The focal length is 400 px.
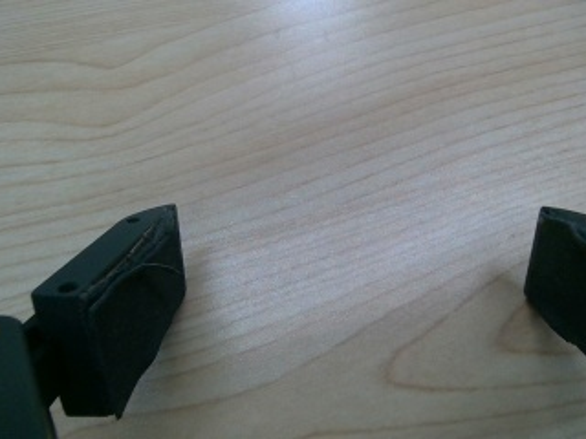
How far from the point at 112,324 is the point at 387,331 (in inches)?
2.34

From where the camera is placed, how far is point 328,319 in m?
0.10

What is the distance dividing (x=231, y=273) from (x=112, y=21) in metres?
0.11

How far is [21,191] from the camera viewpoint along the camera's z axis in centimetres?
11.6

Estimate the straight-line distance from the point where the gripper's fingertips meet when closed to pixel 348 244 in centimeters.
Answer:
1.0

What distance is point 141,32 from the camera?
0.14 metres

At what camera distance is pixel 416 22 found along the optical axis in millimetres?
138

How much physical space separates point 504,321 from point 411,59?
8.7 cm

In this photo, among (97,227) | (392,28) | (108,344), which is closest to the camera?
(108,344)

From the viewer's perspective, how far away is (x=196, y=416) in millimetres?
88

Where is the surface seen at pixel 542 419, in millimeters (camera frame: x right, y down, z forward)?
(54, 44, 83)

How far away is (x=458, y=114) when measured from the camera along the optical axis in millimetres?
120

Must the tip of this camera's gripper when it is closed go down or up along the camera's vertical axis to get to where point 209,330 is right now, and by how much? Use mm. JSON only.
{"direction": "down", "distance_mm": 19}

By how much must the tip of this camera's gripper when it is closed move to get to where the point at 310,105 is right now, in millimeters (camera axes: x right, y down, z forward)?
(-10, -43, 11)

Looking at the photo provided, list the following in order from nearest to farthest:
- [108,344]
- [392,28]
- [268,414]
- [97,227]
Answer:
[108,344] → [268,414] → [97,227] → [392,28]

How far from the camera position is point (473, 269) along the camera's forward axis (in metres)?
0.10

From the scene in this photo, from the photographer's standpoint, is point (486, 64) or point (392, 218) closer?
point (392, 218)

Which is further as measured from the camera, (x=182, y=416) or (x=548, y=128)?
(x=548, y=128)

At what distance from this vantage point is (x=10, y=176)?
0.389 feet

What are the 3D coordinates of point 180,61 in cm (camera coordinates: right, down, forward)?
(-3.7, -5.3, 13.5)

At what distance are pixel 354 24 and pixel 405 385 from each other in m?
0.12

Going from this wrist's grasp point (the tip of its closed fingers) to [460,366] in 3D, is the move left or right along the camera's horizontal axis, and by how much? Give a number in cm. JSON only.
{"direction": "right", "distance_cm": 2.2}

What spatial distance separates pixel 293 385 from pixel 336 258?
32 millimetres

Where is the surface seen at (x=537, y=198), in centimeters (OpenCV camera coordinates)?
(6.8, -0.6, 10.6)

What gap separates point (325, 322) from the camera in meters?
0.10

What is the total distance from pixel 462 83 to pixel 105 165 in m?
0.11

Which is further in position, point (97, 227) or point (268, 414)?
point (97, 227)
